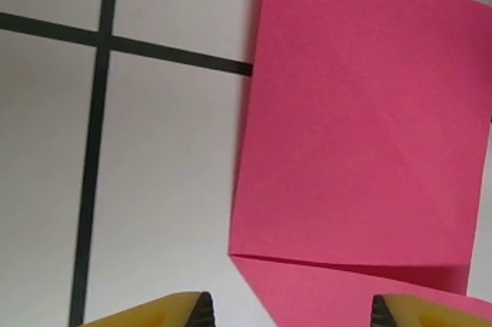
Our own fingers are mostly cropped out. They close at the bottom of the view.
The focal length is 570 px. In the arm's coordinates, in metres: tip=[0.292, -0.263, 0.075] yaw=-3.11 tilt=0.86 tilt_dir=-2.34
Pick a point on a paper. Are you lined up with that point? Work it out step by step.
Paper: pixel (375, 67)
Spot straight below the gripper: (128, 265)
Gap right in the image: about 0.081 m
Gap up in the image: about 0.059 m
Image right, in the arm's axes = (cos(yaw), sin(yaw)) = (cos(-3.11), sin(-3.11)) = (-1.000, -0.032)
Image up, in the arm's axes = (-sin(yaw), cos(yaw)) = (0.032, -1.000)
Move = gap right * image right + gap up * image up = 0.081 * (-1.000, -0.032) + 0.059 * (0.032, -1.000) = (-0.079, -0.062) m
Goal = tip + move = (0.292, -0.263) + (-0.079, -0.062) = (0.213, -0.325) m
Distance to move = sqrt((-0.079)^2 + (-0.062)^2) = 0.100 m
Lined up (within 0.02 m)? 0.100 >= 0.02, so no
